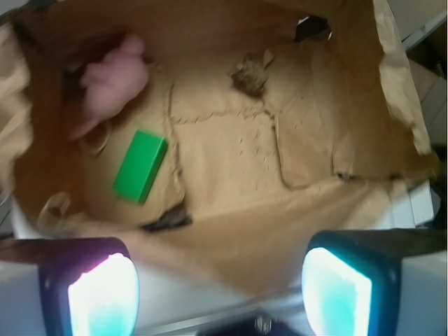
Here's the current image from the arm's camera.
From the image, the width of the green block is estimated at 3.3cm.
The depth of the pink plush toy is 20.4cm.
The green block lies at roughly 21.4cm from the camera.
